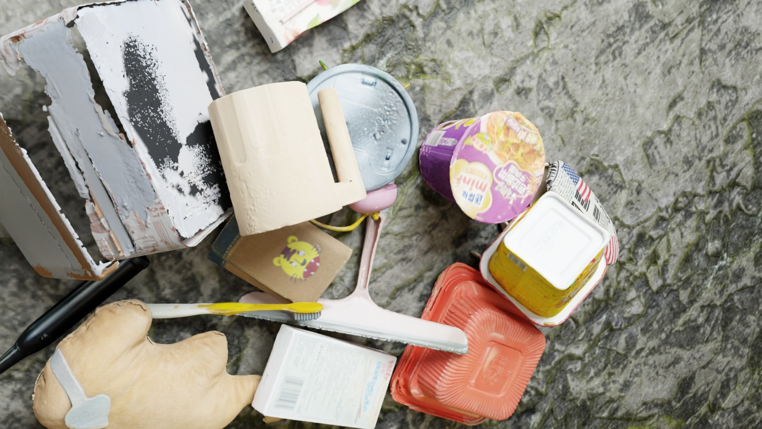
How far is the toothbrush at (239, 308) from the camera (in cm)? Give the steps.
Edges: (150, 311), (320, 311)
Physical size parallel to the image plane ≈ 16.0 cm
Apparent size = 320 − 150 = 170 px
Focal length ≈ 550 px
Depth = focal length × physical size / apparent size = 550 × 16.0 / 170 = 51.8 cm
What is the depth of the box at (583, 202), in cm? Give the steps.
Edges: (546, 164), (618, 251)
Physical size parallel to the image plane ≈ 13.9 cm
Apparent size = √((618 − 546)² + (251 − 164)²) = 113 px
Depth = focal length × physical size / apparent size = 550 × 13.9 / 113 = 67.7 cm
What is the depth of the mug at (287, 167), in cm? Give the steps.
Edges: (269, 83), (305, 221)
Physical size parallel to the image plane ≈ 11.6 cm
Apparent size = √((305 − 269)² + (221 − 83)²) = 143 px
Depth = focal length × physical size / apparent size = 550 × 11.6 / 143 = 44.6 cm
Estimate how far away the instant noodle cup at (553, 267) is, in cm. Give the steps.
Edges: (588, 216), (511, 302)
Physical size parallel to the image plane ≈ 12.2 cm
Apparent size = √((588 − 511)² + (302 − 216)²) = 115 px
Depth = focal length × physical size / apparent size = 550 × 12.2 / 115 = 58.3 cm
